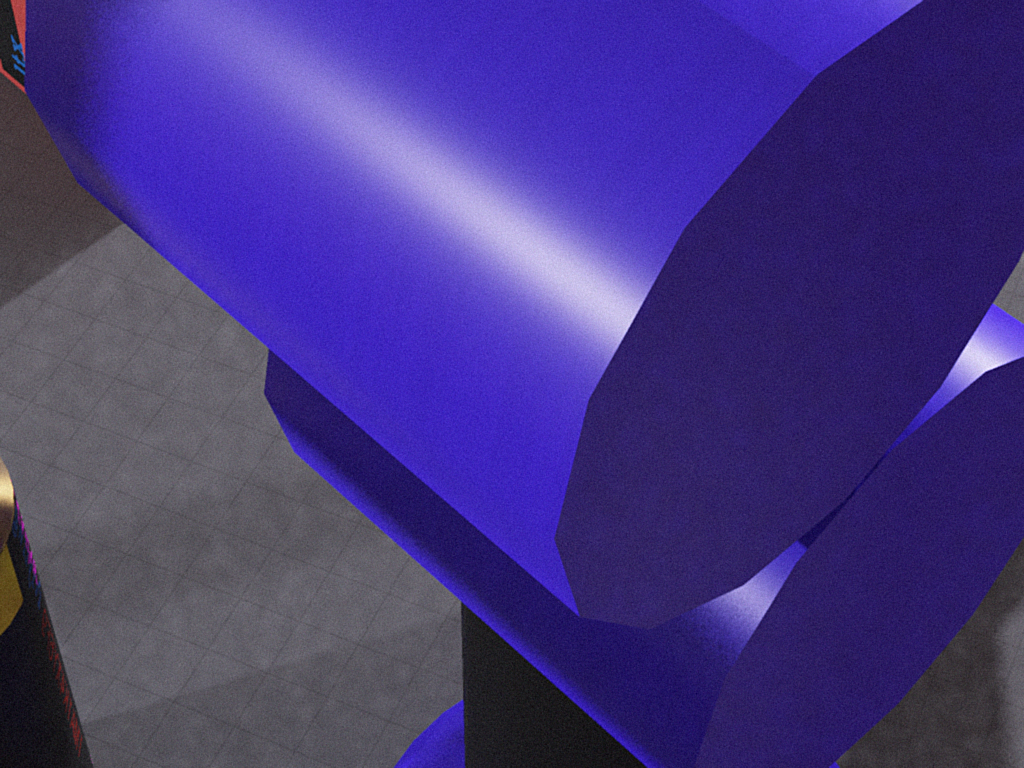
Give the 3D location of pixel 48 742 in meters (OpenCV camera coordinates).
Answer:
(-0.097, 0.075, 0.440)

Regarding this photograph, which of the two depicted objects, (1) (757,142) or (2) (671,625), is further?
(2) (671,625)

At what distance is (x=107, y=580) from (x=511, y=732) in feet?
0.683

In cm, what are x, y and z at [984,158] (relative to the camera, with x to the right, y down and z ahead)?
(5.4, -2.6, 24.3)

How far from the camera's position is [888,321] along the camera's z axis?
25.1 cm

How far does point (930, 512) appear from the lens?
305 millimetres

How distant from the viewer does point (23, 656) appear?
0.416 m

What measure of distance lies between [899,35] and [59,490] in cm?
39.5

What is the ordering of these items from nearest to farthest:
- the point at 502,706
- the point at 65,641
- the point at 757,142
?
the point at 757,142
the point at 502,706
the point at 65,641

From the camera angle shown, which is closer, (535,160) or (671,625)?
(535,160)

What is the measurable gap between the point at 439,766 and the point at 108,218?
234 millimetres

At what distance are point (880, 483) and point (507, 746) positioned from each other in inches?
4.53

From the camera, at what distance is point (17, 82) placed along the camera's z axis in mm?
666

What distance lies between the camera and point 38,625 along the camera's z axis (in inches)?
16.57

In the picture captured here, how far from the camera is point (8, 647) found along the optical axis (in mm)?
409

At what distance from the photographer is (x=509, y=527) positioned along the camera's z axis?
0.231m

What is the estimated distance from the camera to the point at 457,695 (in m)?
0.525

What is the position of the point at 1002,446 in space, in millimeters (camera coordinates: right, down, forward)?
(72, 9, 311)

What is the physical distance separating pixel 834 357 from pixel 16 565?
0.686 feet

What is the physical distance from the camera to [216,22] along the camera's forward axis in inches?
9.20

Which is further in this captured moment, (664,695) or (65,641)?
(65,641)

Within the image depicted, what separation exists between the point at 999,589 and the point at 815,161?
1.167 feet

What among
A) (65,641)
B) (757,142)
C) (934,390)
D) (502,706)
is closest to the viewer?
(757,142)
